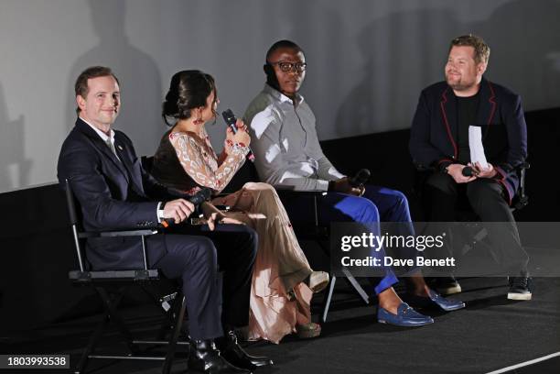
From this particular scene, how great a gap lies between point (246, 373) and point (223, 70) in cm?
320

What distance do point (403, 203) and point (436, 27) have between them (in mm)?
3144

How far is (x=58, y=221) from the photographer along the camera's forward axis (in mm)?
8712

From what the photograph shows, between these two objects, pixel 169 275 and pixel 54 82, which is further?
pixel 54 82

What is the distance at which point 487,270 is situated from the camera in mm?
10065

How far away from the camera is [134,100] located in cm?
905

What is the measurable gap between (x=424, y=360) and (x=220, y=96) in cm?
296

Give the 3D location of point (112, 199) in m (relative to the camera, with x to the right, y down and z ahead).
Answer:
(-0.67, 0.05, 6.84)

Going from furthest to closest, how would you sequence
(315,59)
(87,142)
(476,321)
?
(315,59)
(476,321)
(87,142)

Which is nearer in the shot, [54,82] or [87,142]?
[87,142]

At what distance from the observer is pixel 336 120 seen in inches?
431

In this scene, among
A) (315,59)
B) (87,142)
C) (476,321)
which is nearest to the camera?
(87,142)

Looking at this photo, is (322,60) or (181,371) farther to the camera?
(322,60)

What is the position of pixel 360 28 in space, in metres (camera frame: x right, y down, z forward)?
(0.51, -1.01, 11.10)

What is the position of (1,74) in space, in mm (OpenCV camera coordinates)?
(-1328, -534, 8233)

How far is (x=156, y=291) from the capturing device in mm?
9662

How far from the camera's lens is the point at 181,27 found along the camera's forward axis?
942cm

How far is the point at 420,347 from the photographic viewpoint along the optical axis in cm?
752

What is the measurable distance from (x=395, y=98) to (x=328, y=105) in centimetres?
86

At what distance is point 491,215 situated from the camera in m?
9.15

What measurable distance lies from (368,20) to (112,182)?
14.6 ft

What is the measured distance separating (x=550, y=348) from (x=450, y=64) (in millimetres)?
2411

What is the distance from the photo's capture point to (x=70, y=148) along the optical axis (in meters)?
6.87
